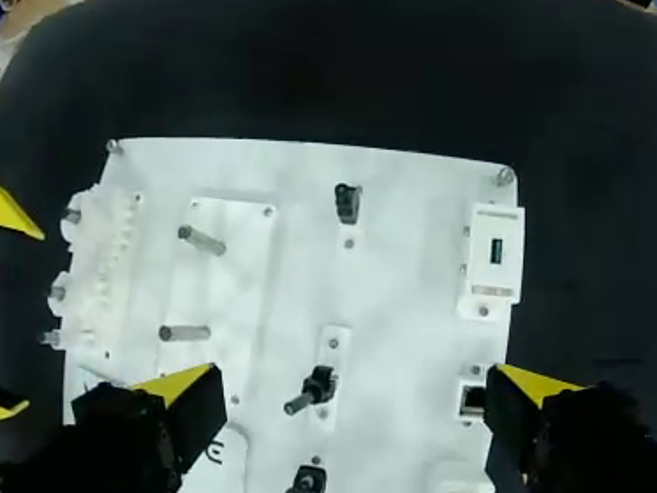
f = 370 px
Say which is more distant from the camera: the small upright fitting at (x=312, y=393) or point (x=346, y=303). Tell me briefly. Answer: Point (x=346, y=303) is further.
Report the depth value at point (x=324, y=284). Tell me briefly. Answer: Depth: 0.205 m.
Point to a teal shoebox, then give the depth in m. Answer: No teal shoebox in view, so I can't say.
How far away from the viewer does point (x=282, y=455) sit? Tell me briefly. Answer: 0.188 m, roughly.
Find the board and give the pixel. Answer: (x=391, y=272)
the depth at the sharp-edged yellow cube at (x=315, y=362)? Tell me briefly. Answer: I can't tell, because I don't see any sharp-edged yellow cube.
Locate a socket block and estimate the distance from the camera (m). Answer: (x=494, y=250), 0.172 m
